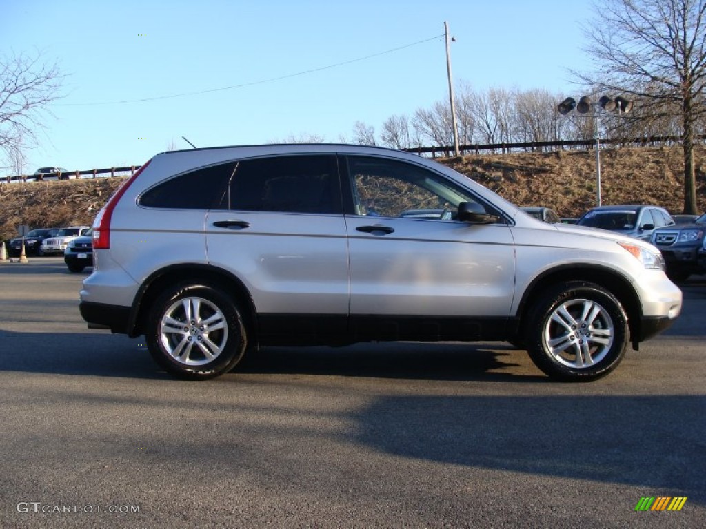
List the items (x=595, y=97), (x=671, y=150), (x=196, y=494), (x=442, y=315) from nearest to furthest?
(x=196, y=494) < (x=442, y=315) < (x=595, y=97) < (x=671, y=150)

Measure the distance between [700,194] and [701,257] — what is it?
24908mm

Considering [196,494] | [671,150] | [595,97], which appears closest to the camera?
[196,494]

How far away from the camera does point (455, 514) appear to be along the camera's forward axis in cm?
350

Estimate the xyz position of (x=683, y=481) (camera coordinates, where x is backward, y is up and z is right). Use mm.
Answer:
(-3891, -1183, 1804)

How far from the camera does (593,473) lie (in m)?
4.02

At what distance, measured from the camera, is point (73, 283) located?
16953 millimetres

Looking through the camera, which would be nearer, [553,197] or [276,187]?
[276,187]

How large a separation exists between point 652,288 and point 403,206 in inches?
86.7

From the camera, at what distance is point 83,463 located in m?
4.22

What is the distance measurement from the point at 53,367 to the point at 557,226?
16.0ft

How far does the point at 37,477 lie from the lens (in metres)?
4.00

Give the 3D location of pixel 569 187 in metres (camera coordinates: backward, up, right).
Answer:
(-37.44, 4.04, 11.35)

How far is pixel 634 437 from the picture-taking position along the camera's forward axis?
4609 mm

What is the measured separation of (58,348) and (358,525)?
5506 mm

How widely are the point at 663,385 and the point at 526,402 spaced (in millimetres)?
1362

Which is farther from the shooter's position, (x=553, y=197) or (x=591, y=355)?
(x=553, y=197)

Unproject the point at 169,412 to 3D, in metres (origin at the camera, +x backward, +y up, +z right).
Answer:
(-5.25, -1.09, -1.35)

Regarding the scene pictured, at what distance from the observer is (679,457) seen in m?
4.23

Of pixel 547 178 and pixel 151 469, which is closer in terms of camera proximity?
pixel 151 469

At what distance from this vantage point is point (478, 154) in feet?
140

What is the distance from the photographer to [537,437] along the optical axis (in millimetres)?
4629

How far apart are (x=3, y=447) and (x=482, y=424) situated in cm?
313
